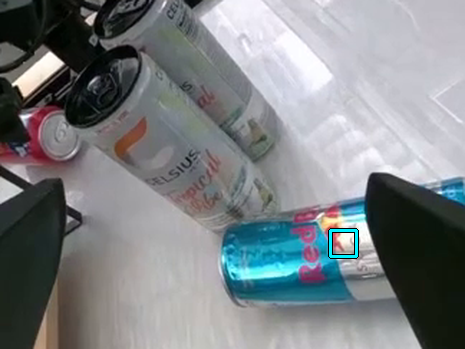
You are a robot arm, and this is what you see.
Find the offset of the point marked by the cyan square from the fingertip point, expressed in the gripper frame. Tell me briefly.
About 7.5 cm right, 8.0 cm down and 9.8 cm forward.
